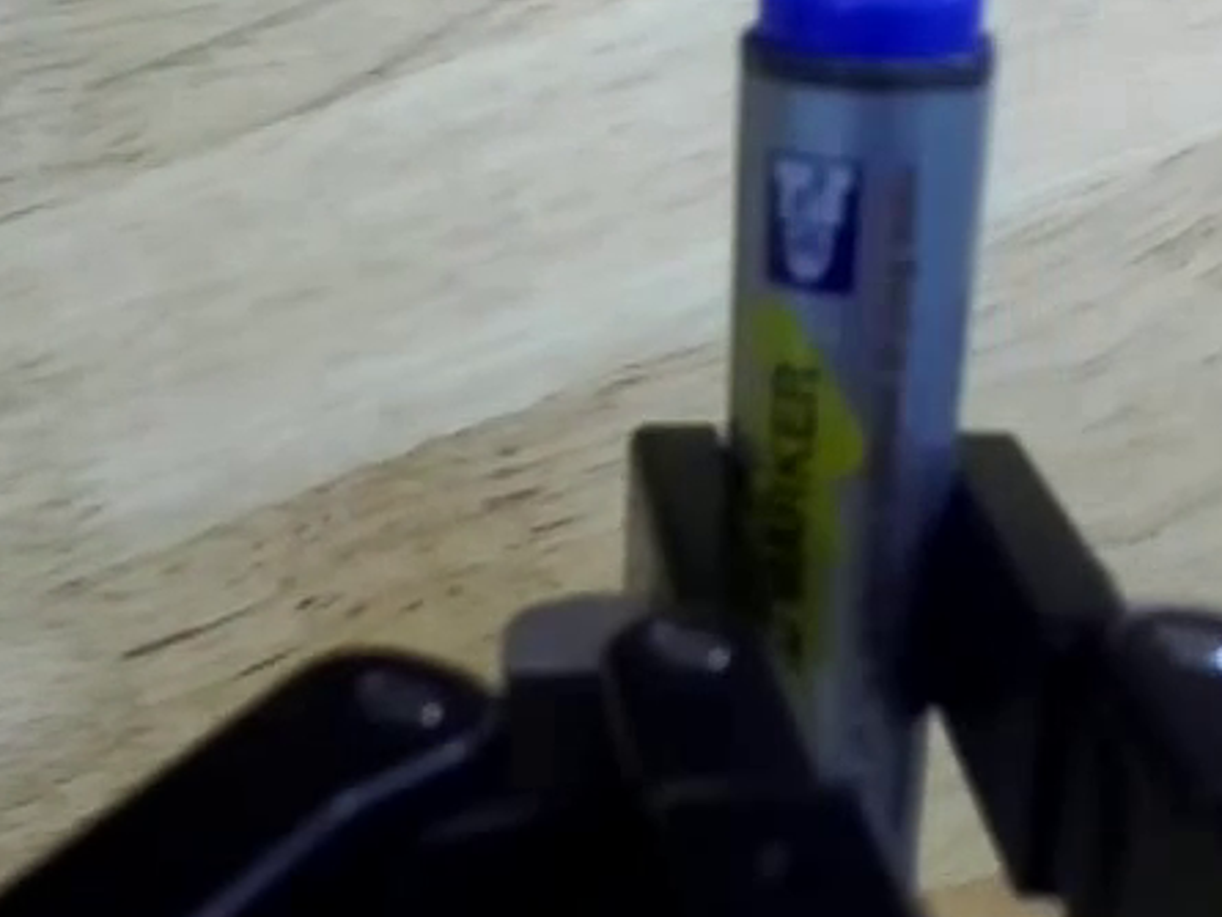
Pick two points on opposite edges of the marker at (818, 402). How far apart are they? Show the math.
Real span ≈ 1.7 cm
Edges: (732, 396), (956, 414)
Span in pixels = sqrt((956 - 732)^2 + (414 - 396)^2) = 225 px
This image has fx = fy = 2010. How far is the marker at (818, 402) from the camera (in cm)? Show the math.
Depth = focal length * real span / span in pixels = 2010 * 1.7 / 225 = 15.2 cm
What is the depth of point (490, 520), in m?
0.288
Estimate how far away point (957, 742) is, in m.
0.162
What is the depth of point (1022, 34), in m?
0.304
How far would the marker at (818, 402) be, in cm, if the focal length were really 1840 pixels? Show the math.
Depth = focal length * real span / span in pixels = 1840 * 1.7 / 225 = 13.9 cm
